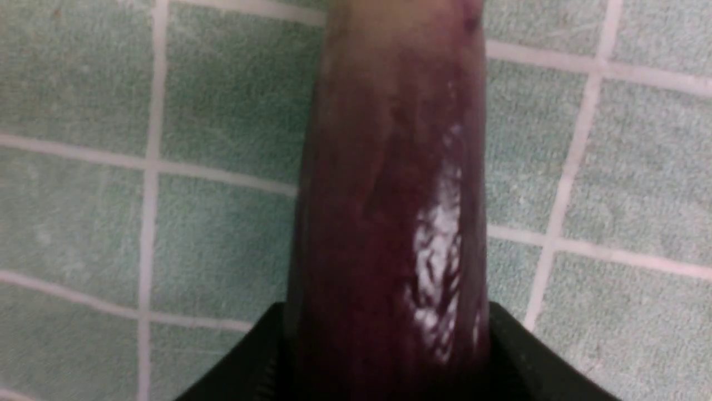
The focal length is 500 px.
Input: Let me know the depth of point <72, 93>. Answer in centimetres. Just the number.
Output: 12.1
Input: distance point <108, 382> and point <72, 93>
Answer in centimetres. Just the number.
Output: 8.0
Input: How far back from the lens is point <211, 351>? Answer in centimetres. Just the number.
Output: 13.9
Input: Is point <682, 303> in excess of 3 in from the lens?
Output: Yes.
